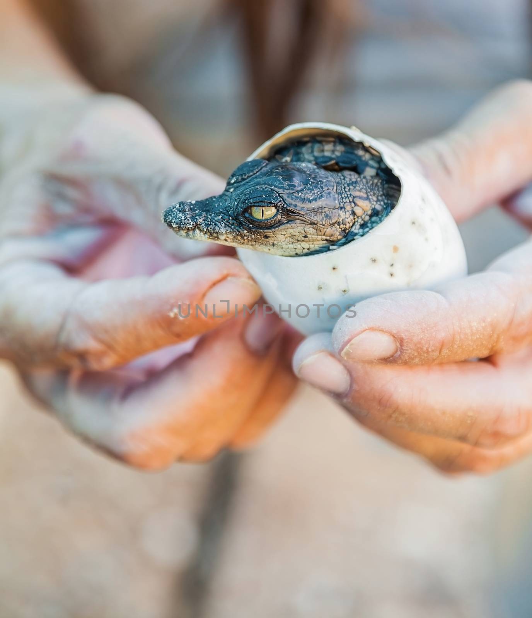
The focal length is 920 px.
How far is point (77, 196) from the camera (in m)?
0.278
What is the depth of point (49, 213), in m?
0.280
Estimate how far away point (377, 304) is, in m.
0.208
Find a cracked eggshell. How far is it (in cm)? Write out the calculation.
Position in the image: (365, 258)
Edge pixels: (263, 295), (445, 207)
Span in pixels = √((445 − 263)² + (295 − 207)²) = 202 px
Real span ≈ 4.8 cm
Depth = focal length × real span ÷ span in pixels = 920 × 4.8 ÷ 202 = 21.9 cm
